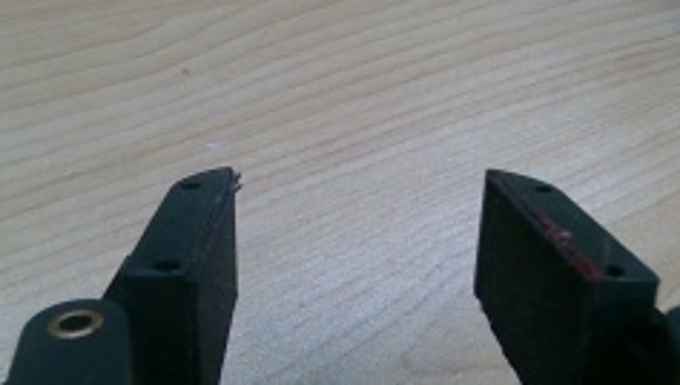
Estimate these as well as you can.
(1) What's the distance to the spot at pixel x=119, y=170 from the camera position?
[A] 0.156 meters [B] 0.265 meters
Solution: A
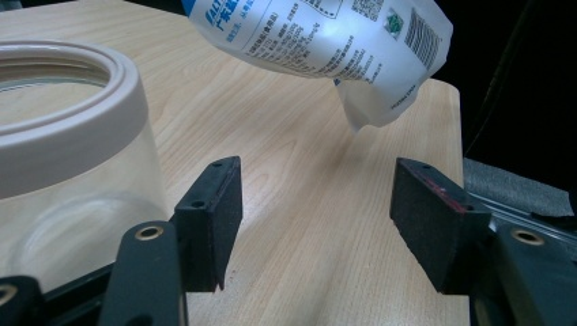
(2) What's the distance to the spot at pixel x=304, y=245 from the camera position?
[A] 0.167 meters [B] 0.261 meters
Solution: A
